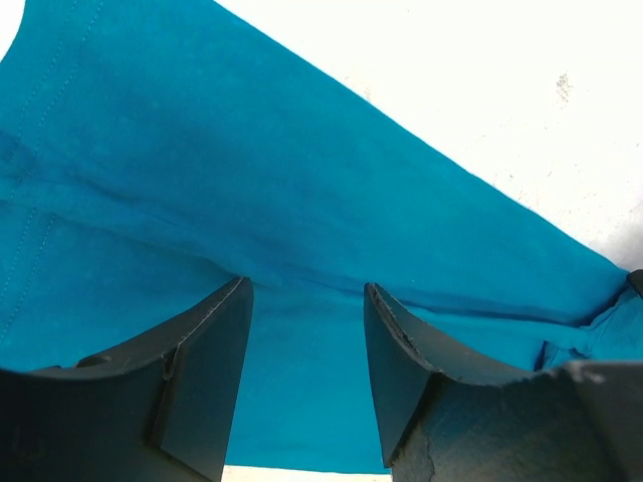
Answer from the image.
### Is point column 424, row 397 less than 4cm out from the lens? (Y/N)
N

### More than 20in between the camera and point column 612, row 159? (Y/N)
N

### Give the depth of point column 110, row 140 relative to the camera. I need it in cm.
15.7cm

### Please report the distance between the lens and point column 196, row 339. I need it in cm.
8.9cm

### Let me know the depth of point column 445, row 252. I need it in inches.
9.9in

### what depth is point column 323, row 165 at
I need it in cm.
19.9cm

